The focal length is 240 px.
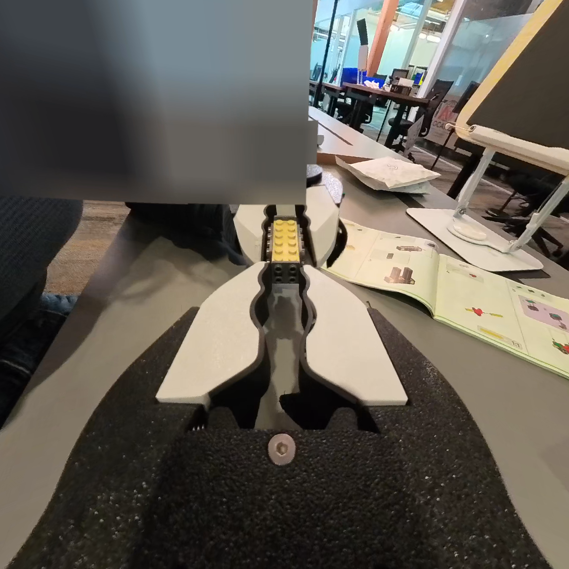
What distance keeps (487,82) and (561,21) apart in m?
0.10

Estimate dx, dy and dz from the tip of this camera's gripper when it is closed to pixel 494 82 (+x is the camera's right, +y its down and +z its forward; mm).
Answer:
(378, -354, 286)

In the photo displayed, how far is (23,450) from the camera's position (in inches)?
5.90

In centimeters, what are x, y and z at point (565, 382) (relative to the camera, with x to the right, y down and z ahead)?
(29.5, 10.2, 25.0)

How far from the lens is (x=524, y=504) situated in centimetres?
16.7

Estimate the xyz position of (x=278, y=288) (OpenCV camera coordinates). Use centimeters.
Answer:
(-0.8, 0.5, 29.3)

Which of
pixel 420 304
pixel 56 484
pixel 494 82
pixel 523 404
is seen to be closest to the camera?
pixel 56 484

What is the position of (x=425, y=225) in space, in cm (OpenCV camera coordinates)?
(28.7, -12.0, 48.6)

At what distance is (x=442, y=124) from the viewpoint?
452.2 cm

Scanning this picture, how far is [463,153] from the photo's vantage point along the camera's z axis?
4.14 metres

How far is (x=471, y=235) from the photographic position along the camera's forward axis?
1.516ft

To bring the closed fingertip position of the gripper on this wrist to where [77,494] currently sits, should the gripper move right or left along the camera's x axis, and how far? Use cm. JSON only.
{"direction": "left", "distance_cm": 4.0}

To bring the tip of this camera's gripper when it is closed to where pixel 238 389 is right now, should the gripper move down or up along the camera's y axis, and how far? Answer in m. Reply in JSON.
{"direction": "down", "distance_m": 0.039}

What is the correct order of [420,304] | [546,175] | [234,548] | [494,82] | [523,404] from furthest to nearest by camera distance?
[546,175], [494,82], [420,304], [523,404], [234,548]

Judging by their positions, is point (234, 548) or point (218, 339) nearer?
point (234, 548)

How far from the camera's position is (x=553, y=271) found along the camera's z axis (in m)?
0.43

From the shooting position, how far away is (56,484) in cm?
14.1

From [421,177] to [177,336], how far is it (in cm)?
68.7

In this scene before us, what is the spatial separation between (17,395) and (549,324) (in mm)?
598

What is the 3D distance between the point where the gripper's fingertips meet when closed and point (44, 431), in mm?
193

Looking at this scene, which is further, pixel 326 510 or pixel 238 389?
pixel 238 389

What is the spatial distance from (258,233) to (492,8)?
6282mm

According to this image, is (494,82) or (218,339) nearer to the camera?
(218,339)

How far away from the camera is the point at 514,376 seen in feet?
0.81

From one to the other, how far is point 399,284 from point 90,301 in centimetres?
35.0

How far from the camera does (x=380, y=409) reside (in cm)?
6.1

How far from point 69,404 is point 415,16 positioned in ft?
24.71
